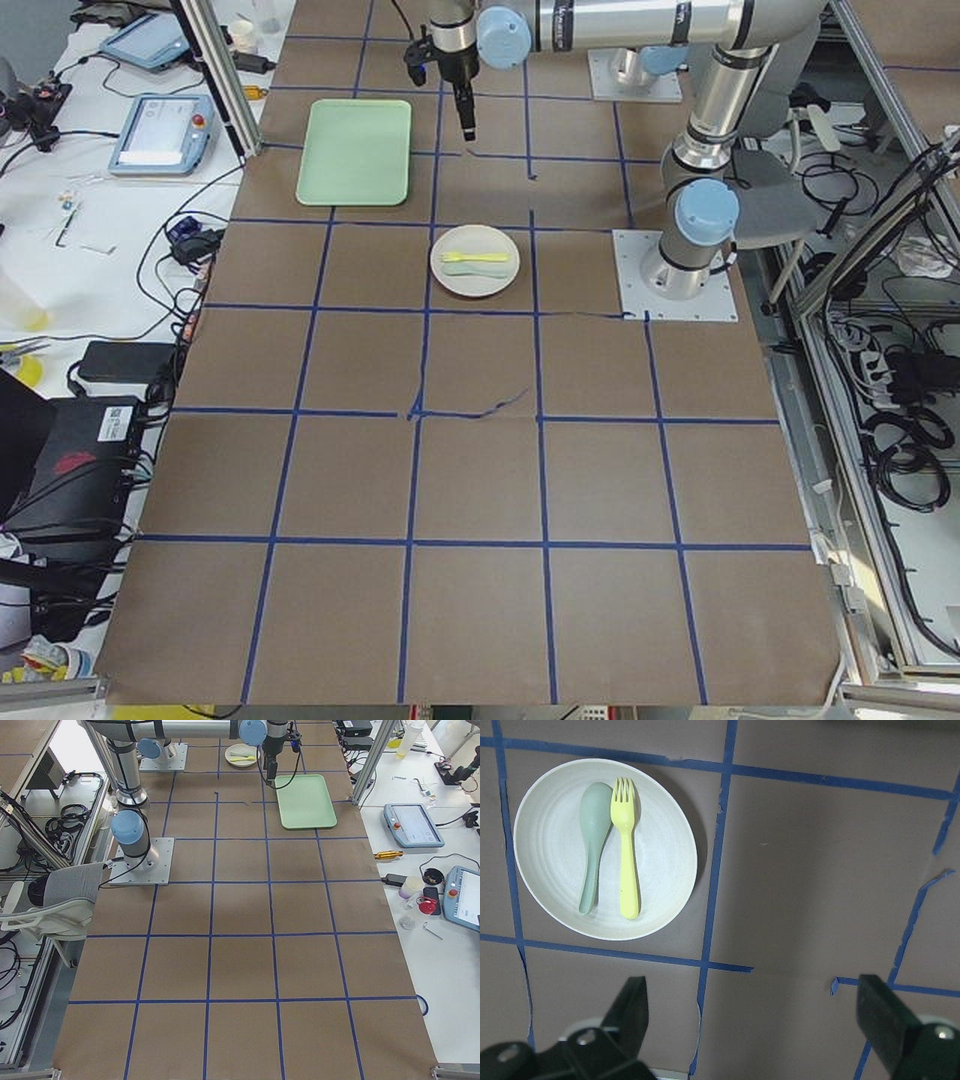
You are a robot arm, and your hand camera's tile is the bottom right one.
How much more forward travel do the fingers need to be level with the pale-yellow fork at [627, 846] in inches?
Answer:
9.5 inches
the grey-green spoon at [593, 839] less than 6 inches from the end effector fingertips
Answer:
no
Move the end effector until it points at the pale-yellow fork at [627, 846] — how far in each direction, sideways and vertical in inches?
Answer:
left: 5.0 inches and up: 1.8 inches
